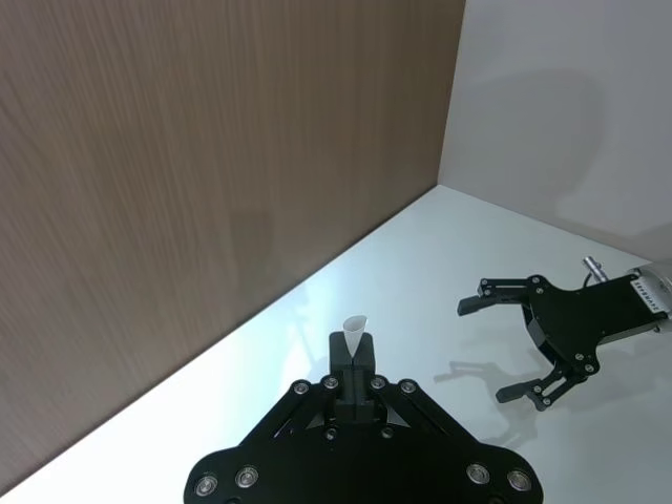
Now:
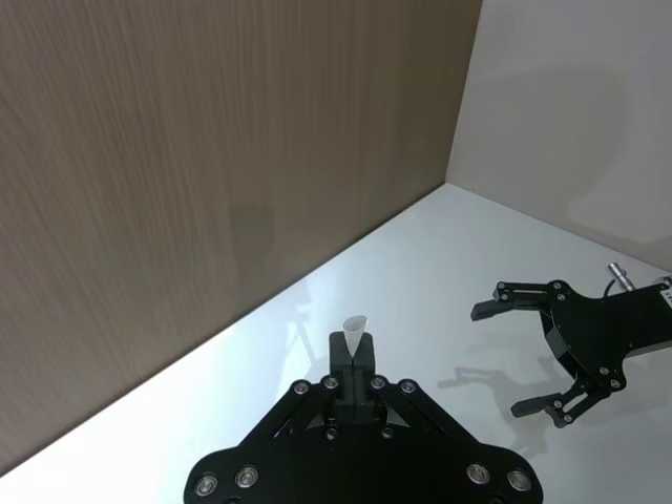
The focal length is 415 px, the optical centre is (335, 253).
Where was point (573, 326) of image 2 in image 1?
[551, 316]
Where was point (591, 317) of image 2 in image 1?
[568, 308]
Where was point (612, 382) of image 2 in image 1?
[587, 367]
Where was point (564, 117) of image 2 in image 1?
[547, 117]
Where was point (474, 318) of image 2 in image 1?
[460, 313]
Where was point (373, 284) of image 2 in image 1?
[369, 284]
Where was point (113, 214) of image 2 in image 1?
[122, 228]
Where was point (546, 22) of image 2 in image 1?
[526, 28]
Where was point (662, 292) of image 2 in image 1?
[632, 282]
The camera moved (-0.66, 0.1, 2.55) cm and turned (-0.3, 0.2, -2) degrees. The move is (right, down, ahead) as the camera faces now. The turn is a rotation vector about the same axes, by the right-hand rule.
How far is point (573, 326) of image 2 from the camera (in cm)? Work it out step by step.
In image 1: (551, 316)
Lens distortion: small
Without the rotation = (551, 316) rotated by (0.3, -0.2, 2) degrees = (547, 321)
Disparity in x = 547 − 573 = -26 px
Pixels from centre = 547 − 335 = 212 px
Depth = (focal length × move right − pixels from centre × move ahead) ÷ disparity = (415 × (-0.66) − 212 × 2.55) ÷ (-26) = (-273.9 − 540.6) ÷ (-26) = -814.5 ÷ (-26) = 31.3 cm
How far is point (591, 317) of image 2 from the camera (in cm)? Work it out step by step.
In image 1: (568, 308)
Lens distortion: small
Without the rotation = (568, 308) rotated by (0.3, -0.2, 2) degrees = (564, 314)
Disparity in x = 564 − 591 = -27 px
Pixels from centre = 564 − 335 = 229 px
Depth = (focal length × move right − pixels from centre × move ahead) ÷ disparity = (415 × (-0.66) − 229 × 2.55) ÷ (-27) = (-273.9 − 583.95) ÷ (-27) = -857.85 ÷ (-27) = 31.8 cm
